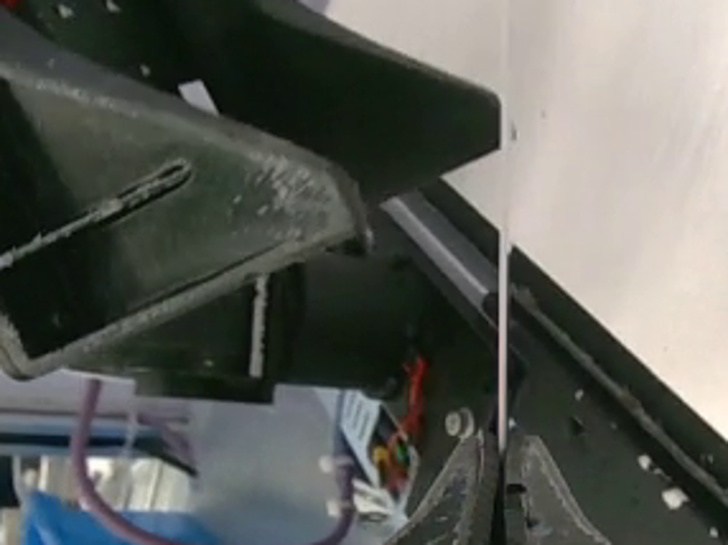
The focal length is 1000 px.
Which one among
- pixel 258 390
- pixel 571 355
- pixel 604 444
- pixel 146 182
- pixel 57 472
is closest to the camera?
pixel 146 182

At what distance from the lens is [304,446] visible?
0.590 meters

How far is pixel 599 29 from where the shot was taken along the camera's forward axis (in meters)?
0.378

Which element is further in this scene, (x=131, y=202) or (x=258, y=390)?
(x=258, y=390)

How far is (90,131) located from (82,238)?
0.022 m

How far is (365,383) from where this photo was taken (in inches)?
18.14

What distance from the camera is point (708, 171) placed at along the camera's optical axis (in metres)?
0.310

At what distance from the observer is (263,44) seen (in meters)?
0.257

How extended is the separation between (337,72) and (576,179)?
0.511 ft

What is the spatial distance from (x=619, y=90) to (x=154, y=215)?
0.711 feet

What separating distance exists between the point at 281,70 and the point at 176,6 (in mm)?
33

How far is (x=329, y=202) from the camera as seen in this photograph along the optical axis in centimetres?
18.0

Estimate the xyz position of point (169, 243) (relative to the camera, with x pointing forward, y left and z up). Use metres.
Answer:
(0.199, 0.036, 0.005)

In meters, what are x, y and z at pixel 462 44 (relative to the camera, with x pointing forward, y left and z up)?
(0.479, -0.048, 0.108)

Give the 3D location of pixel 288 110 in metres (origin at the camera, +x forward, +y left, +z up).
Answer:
(0.259, 0.018, 0.040)

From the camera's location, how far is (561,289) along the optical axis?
1.249 feet

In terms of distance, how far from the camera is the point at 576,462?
1.152 feet

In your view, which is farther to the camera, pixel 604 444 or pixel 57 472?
pixel 57 472

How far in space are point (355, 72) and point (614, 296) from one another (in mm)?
146

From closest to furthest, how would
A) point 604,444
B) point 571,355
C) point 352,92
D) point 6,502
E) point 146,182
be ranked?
point 146,182, point 352,92, point 604,444, point 571,355, point 6,502

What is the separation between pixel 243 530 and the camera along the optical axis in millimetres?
665

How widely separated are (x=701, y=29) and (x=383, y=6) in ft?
0.912

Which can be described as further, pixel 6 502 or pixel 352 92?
pixel 6 502
